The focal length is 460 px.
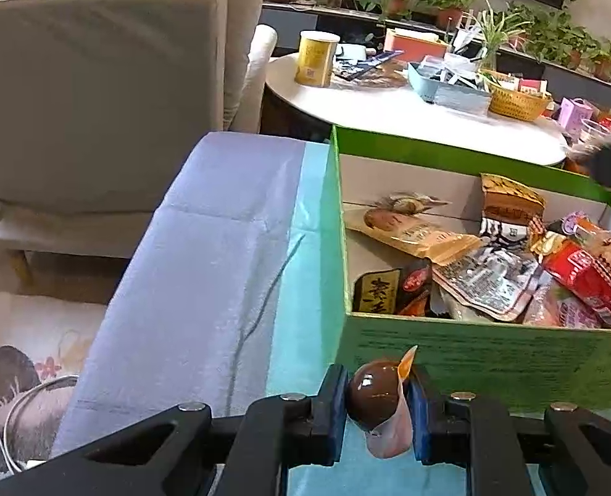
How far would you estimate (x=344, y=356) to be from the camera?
198 millimetres

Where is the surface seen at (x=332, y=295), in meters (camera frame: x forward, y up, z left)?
(0.230, -0.024, -0.014)

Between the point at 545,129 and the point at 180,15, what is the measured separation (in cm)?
93.2

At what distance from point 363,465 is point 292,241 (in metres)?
0.176

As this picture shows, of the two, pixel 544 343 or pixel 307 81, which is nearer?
pixel 544 343

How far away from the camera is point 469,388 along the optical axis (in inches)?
8.30

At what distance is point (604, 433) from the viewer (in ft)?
0.242

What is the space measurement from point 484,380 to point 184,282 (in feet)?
0.608

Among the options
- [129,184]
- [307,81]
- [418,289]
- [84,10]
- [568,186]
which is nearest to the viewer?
[418,289]

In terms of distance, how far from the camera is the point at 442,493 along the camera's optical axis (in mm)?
185

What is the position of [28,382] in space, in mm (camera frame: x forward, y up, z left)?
(740, -241, 536)

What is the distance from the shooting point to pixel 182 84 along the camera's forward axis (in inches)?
22.36

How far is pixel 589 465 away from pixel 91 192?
86.3 cm

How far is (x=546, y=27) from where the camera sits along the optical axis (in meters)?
2.214

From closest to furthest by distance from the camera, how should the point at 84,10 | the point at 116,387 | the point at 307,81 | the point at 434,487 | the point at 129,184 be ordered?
the point at 434,487 → the point at 116,387 → the point at 84,10 → the point at 129,184 → the point at 307,81

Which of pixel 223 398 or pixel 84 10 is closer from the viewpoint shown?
pixel 223 398

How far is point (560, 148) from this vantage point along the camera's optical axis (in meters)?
0.931

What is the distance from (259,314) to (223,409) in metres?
0.070

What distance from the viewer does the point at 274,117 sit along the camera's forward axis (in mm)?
948

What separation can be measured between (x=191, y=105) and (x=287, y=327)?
44.2 cm

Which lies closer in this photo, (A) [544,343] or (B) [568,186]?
(A) [544,343]

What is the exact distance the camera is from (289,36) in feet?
7.261

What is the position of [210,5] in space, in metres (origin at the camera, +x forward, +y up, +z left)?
(0.462, 0.269, 0.113)
